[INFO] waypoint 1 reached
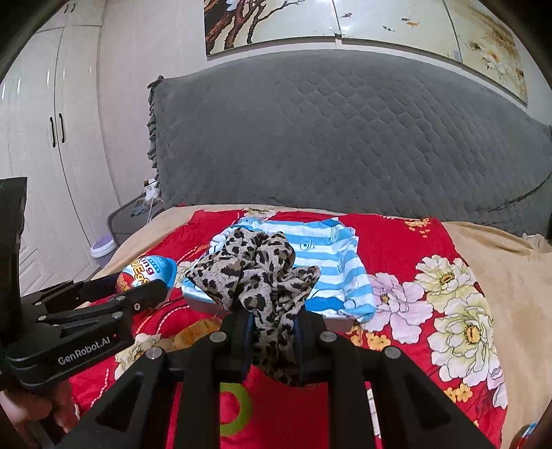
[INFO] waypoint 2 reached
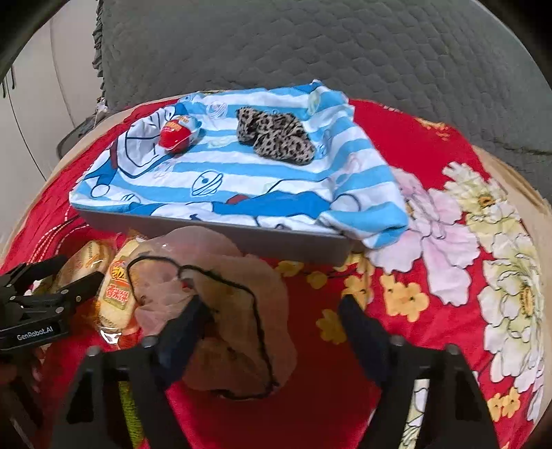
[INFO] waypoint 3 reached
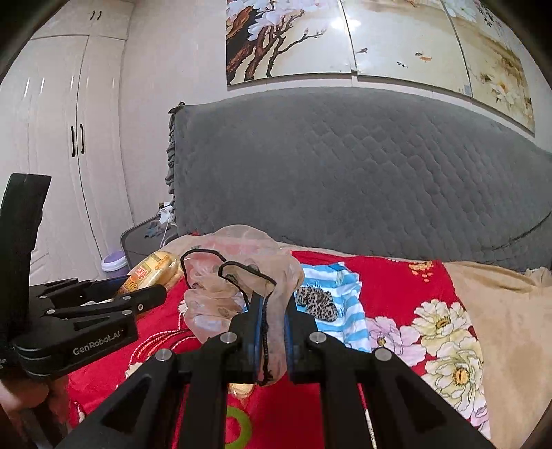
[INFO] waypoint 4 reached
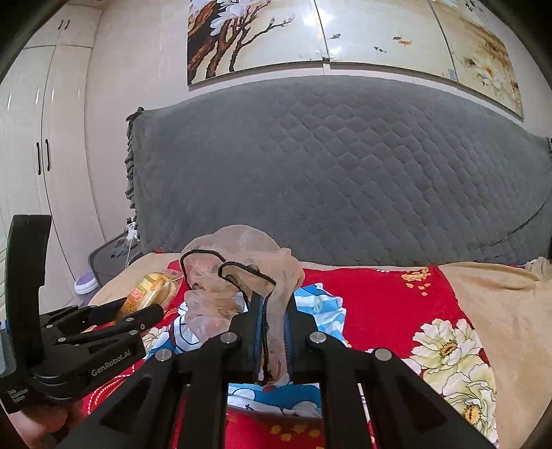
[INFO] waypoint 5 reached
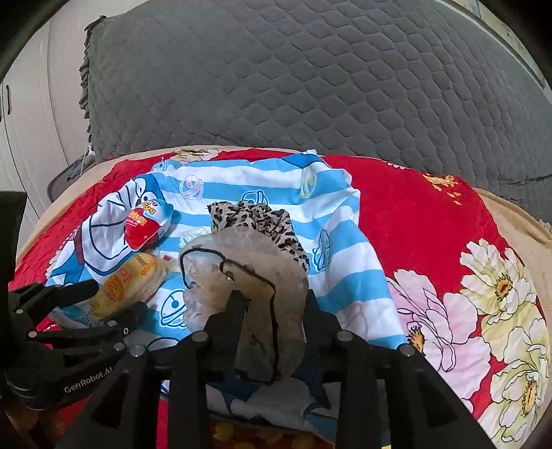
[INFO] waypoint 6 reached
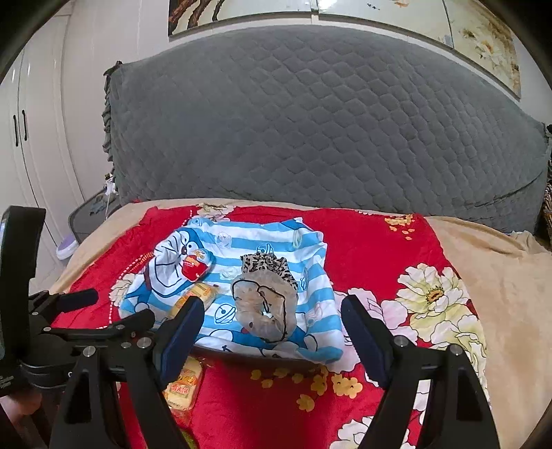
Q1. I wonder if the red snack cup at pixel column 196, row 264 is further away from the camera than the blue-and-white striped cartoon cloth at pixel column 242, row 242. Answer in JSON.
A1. {"answer": false}

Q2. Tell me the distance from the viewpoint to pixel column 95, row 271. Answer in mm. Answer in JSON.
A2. {"answer_mm": 368}

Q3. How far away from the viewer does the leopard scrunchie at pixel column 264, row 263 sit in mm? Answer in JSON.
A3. {"answer_mm": 340}

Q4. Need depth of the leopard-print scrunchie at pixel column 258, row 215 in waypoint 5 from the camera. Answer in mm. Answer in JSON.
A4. {"answer_mm": 184}

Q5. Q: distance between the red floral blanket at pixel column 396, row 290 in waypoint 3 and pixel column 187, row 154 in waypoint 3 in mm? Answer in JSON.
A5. {"answer_mm": 929}

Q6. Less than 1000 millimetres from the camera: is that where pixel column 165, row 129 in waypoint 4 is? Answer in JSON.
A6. {"answer": true}

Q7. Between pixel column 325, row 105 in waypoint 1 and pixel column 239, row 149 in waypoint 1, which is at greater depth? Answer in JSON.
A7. {"answer": "pixel column 239, row 149 in waypoint 1"}

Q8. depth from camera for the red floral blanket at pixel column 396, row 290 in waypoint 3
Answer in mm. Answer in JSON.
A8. {"answer_mm": 454}

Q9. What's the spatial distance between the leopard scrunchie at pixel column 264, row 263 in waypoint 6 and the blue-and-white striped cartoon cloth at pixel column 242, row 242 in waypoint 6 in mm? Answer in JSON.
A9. {"answer_mm": 96}

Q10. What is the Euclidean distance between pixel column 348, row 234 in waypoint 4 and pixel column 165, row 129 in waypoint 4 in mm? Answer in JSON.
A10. {"answer_mm": 757}

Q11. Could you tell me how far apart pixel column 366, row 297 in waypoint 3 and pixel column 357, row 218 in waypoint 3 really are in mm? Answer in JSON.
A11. {"answer_mm": 319}

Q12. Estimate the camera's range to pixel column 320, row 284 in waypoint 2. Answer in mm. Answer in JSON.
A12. {"answer_mm": 146}

